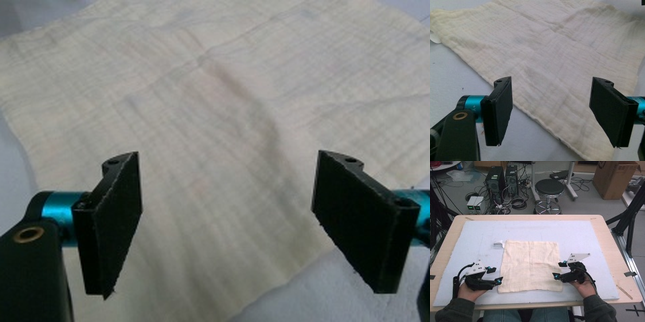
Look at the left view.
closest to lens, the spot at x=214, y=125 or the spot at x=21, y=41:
spot at x=214, y=125
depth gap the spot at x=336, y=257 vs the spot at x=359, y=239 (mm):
52
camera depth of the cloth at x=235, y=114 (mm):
183
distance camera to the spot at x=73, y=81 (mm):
215
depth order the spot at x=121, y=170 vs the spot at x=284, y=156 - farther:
spot at x=284, y=156
